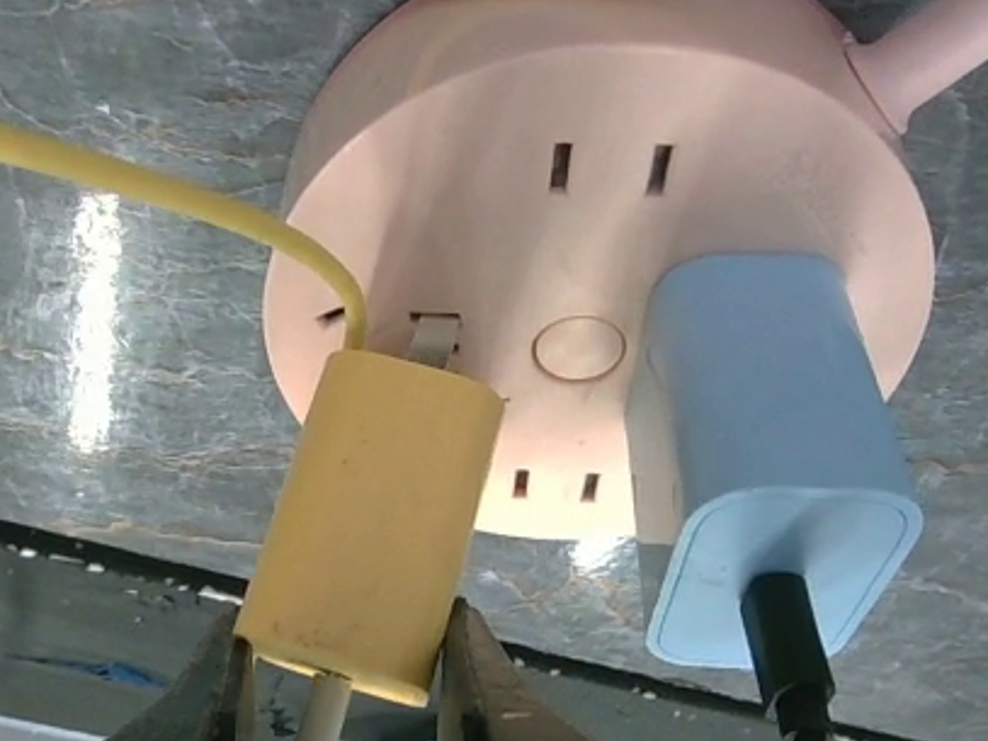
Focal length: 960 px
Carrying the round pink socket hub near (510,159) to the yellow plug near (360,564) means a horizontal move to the left in the frame.
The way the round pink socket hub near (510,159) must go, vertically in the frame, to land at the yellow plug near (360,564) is down.
